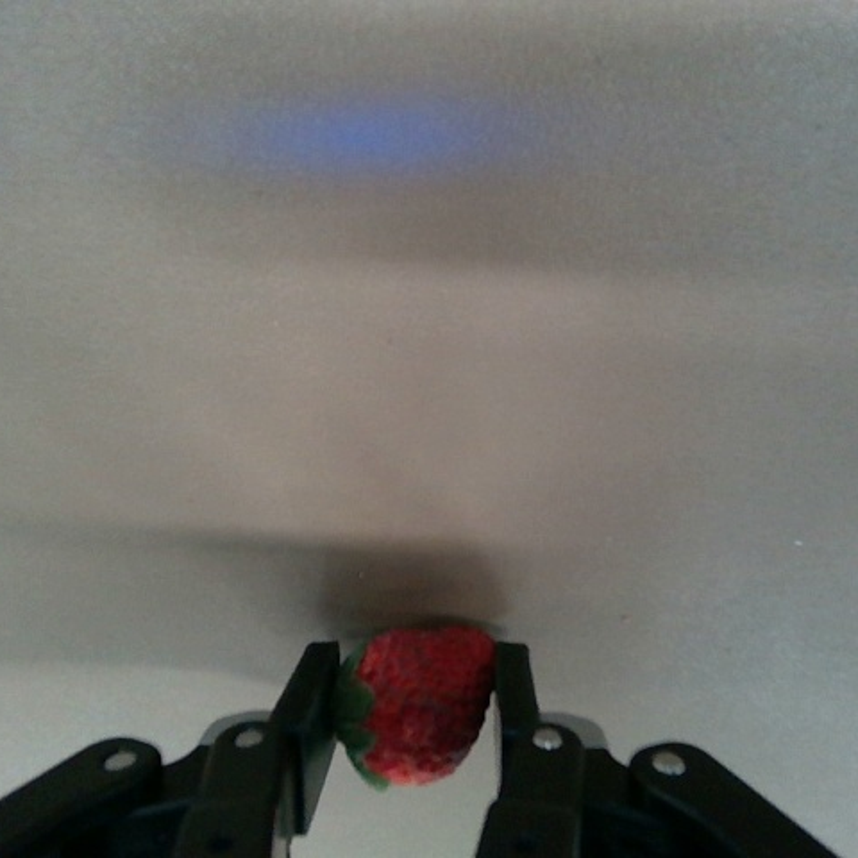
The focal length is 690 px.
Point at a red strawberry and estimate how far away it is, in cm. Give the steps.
Pixel: (412, 698)
Edges: (411, 630), (421, 784)
Size in the image = √((421 - 411)² + (784 - 630)²) = 154 px
Real size ≈ 3.1 cm
Distance = focal length × real size / size in the image = 690 × 3.1 / 154 = 13.9 cm
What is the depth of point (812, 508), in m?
0.146
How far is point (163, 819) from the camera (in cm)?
10.4
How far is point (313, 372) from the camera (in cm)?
12.7
